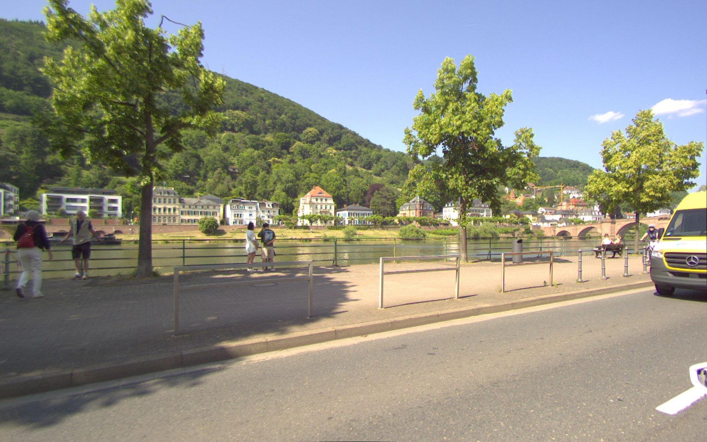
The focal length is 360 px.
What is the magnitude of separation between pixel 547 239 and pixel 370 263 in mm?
10637

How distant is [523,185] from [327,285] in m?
11.1

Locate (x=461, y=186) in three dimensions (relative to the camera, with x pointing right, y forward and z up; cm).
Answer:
(427, 1478, 144)

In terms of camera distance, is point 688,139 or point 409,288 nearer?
point 409,288

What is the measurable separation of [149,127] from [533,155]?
1347cm

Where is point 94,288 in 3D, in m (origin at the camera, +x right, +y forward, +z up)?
(-6.18, 8.58, -1.47)

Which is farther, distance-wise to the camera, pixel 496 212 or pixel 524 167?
pixel 496 212

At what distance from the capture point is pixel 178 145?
11500mm

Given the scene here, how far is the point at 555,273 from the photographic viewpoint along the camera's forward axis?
11.7m

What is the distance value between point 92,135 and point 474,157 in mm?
13174

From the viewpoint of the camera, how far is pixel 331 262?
14.3 metres

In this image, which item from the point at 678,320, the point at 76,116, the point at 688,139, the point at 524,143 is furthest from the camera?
the point at 688,139

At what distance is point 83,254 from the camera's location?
1023 cm

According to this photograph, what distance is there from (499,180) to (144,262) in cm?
1540

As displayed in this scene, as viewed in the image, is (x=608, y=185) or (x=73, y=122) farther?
(x=608, y=185)

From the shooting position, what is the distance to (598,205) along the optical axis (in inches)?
898

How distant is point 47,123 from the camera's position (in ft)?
29.4

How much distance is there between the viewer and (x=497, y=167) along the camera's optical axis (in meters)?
15.1

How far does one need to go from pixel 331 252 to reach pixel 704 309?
34.6 ft

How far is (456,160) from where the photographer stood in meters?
16.0

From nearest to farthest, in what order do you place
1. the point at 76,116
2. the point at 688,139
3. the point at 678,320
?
1. the point at 678,320
2. the point at 76,116
3. the point at 688,139

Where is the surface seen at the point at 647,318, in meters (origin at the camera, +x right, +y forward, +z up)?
(5.09, 6.33, -1.59)

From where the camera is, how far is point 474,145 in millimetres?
15095
